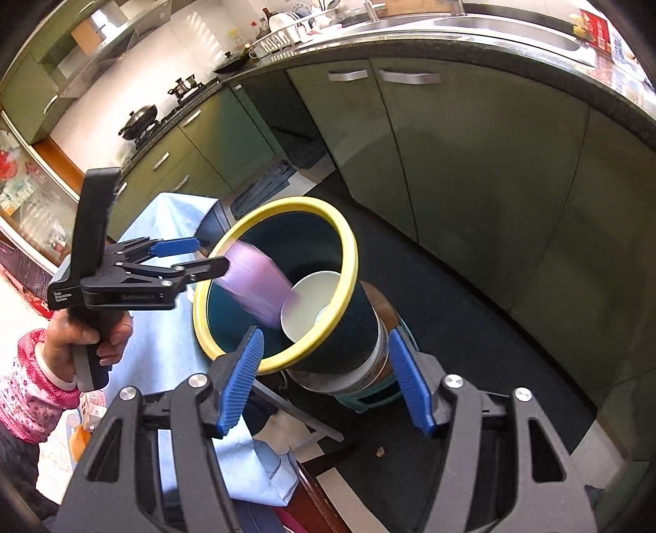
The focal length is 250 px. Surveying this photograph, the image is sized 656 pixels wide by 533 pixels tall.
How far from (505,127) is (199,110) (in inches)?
61.69

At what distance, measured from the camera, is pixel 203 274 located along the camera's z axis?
18.6 centimetres

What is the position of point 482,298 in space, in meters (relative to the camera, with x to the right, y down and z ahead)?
(0.540, 0.098, 0.743)

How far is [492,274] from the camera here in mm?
566

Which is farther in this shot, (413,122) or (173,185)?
(173,185)

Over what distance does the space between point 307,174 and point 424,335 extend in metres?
1.10

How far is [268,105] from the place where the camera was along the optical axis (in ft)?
3.18

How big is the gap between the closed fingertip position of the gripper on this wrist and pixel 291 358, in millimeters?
102

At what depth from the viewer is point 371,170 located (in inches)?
29.51

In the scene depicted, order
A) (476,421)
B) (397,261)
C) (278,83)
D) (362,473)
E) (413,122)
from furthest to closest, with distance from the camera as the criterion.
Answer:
(397,261), (278,83), (362,473), (413,122), (476,421)

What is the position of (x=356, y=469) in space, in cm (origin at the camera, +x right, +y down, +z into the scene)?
(10.0, 64.2, 62.3)

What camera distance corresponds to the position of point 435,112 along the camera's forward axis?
353 millimetres

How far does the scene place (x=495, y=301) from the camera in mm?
640

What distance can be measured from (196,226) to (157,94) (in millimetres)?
1738

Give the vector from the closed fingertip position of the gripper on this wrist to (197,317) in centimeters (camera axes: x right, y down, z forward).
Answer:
(-16.7, 2.5, 16.7)

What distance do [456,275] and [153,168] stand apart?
172.4cm

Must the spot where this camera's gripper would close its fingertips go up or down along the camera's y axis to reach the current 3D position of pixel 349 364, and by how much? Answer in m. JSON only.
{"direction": "down", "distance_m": 0.113}

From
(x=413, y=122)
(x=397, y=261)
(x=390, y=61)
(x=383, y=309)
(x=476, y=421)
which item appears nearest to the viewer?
(x=476, y=421)

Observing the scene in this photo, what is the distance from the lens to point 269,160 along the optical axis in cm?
164.4

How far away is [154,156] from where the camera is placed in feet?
3.88

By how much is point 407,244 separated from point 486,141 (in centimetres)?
67.1

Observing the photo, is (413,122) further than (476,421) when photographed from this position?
Yes

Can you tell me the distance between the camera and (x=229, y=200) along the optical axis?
1.65 meters

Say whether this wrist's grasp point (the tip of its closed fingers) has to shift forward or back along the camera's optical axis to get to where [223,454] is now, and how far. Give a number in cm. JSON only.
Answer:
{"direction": "forward", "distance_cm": 5.4}

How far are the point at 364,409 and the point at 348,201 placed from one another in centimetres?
93.3

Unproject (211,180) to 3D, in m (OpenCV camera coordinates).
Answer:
(-0.757, -0.598, 1.495)

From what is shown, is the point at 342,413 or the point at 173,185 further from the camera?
the point at 173,185
